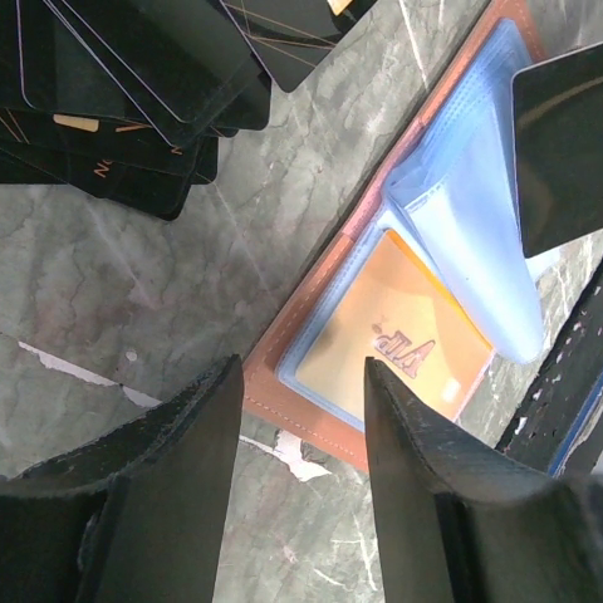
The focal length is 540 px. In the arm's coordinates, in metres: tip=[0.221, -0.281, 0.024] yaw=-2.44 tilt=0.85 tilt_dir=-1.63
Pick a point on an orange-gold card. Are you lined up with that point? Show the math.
Orange-gold card: pixel (401, 323)
Where the gripper would land if lowered straight down: (284, 358)
Gap right in the picture ≈ 0.045 m
Gap up in the picture ≈ 0.001 m
Picture right, in the arm's axes = (cos(yaw), sin(yaw)) = (cos(-2.44), sin(-2.44)) = (-0.764, -0.645)
Picture up, in the arm's axes = (-sin(yaw), cos(yaw)) = (0.645, -0.764)
Move = gap right × picture right + gap up × picture up = 0.045 × (-0.764, -0.645) + 0.001 × (0.645, -0.764) = (-0.034, -0.030) m
Goal = tip + move = (0.221, -0.281) + (-0.034, -0.030) = (0.187, -0.311) m
Distance to move = √((-0.034)² + (-0.030)²) = 0.045 m
Lined up (within 0.02 m)? 0.045 ≥ 0.02, so no
